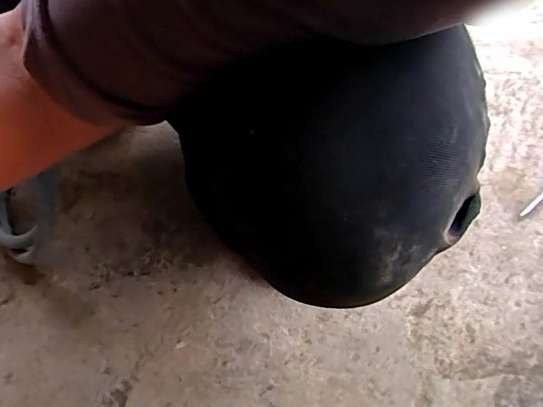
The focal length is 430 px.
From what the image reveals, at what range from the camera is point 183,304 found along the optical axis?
0.540 metres

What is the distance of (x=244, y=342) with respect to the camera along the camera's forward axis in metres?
0.507

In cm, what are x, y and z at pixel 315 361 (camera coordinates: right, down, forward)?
(5.0, 17.6, 48.7)

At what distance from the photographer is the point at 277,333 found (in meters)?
0.511

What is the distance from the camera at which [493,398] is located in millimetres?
447

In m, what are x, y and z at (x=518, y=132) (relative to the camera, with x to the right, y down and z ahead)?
(0.374, -0.108, 0.643)

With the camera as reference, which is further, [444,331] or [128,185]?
[128,185]

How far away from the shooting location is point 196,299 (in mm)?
542

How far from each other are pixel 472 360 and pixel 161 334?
0.352m

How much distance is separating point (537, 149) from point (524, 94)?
121 millimetres

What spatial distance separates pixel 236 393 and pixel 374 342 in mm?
162

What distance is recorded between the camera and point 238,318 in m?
0.525

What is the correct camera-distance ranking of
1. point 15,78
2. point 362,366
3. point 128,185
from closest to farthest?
1. point 15,78
2. point 362,366
3. point 128,185

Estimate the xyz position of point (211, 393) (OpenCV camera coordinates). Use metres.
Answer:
(-0.065, 0.207, 0.480)

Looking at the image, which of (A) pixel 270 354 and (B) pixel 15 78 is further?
(A) pixel 270 354

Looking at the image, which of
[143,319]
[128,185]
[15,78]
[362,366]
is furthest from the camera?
[128,185]

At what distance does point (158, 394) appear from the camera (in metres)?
0.483

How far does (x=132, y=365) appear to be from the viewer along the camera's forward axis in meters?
0.503

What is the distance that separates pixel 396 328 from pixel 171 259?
29.4 cm

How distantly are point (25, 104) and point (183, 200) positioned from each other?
41.4cm

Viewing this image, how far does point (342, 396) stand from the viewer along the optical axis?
0.462m

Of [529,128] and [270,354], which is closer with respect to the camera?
[270,354]

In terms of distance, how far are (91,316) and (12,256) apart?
0.445 feet
